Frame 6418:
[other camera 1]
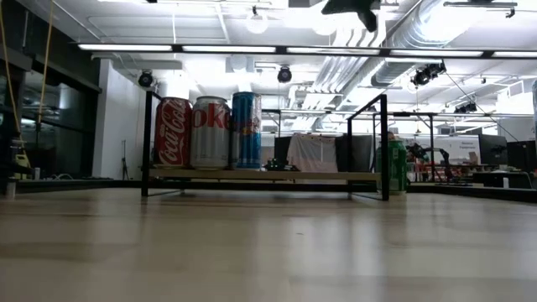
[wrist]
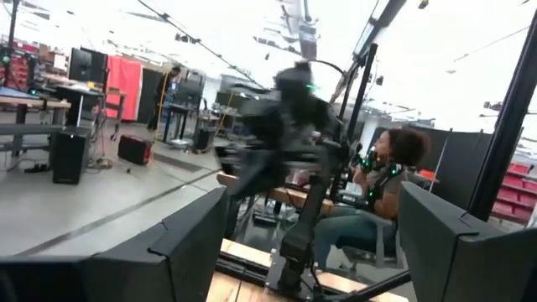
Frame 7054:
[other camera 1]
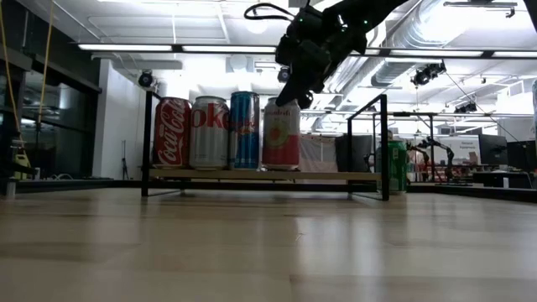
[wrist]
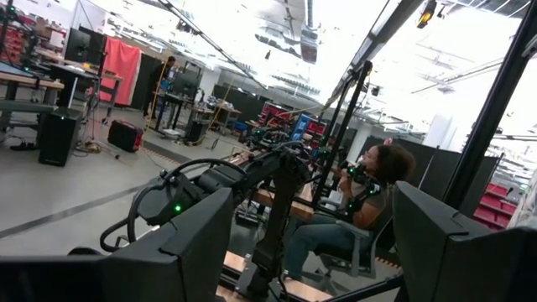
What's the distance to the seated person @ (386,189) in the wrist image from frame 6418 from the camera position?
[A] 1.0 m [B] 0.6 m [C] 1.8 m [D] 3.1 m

[C]

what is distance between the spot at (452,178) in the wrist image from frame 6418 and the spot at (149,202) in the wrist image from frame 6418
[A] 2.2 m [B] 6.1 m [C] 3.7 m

[C]

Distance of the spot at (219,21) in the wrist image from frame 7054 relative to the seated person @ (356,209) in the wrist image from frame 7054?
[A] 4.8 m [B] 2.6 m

[A]

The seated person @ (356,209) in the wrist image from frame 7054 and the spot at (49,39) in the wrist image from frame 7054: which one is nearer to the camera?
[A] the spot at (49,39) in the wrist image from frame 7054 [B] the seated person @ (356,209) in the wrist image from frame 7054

[B]

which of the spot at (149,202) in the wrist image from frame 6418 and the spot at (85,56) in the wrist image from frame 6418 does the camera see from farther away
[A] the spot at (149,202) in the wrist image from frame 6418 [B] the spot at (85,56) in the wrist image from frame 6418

[B]

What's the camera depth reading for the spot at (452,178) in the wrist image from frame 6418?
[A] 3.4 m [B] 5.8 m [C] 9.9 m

[A]

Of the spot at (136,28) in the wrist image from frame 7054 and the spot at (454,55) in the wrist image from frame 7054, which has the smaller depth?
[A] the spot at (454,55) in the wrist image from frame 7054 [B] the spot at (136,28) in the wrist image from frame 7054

[A]

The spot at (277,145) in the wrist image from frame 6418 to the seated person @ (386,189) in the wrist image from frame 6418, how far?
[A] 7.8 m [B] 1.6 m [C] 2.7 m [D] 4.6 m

[B]

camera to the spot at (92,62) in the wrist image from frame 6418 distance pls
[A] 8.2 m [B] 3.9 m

[B]

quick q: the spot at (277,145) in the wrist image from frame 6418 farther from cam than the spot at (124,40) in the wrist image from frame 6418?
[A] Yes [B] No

[B]

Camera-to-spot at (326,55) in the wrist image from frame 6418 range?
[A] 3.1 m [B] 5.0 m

[B]

